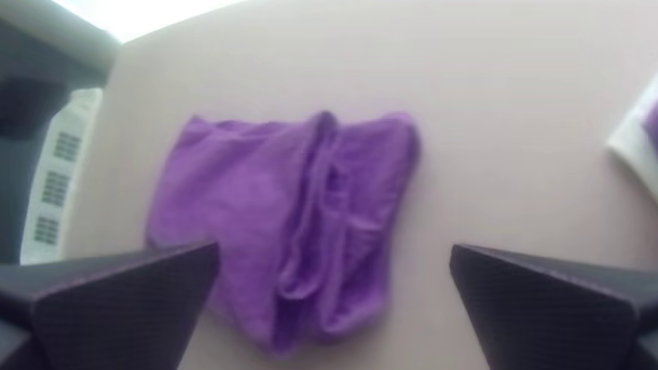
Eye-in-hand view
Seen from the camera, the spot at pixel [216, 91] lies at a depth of 46.7 cm.
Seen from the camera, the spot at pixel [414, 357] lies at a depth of 26.5 cm.
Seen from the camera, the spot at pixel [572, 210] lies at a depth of 22.9 cm.
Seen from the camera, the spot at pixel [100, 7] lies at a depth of 80.4 cm.
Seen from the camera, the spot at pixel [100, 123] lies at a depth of 66.9 cm.
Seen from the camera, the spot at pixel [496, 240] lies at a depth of 25.6 cm.
